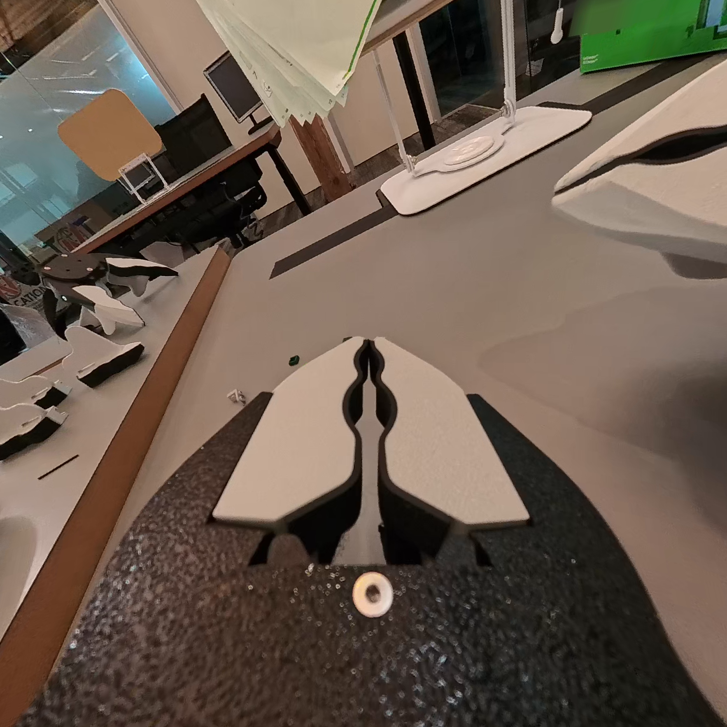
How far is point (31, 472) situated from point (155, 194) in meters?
1.762

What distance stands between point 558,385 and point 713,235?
93 mm

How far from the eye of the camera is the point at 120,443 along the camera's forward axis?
0.273 meters

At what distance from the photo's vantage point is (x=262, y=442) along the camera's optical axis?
0.080 m

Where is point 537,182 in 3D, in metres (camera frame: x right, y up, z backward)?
(0.166, 0.171, -0.313)

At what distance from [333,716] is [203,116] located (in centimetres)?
283.7

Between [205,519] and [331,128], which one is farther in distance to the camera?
[331,128]

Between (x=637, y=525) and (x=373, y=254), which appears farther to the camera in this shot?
(x=373, y=254)

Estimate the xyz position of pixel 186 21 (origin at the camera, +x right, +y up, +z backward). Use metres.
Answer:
(-1.401, 2.709, -2.666)

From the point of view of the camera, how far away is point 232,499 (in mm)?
67

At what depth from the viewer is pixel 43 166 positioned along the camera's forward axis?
3.259 meters

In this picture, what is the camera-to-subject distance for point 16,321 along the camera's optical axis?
243.1cm

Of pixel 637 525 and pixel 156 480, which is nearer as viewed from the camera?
pixel 637 525

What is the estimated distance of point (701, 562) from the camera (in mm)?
105

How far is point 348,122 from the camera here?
322.0 centimetres

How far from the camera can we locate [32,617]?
18.8 cm

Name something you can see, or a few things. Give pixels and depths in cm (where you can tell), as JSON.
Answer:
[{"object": "open pale green instruction booklet", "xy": [299, 41], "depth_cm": 30.0}, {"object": "grey table", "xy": [466, 294], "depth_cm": 24.8}, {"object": "green lego box", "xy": [667, 24]}]

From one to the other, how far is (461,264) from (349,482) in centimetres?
24.7
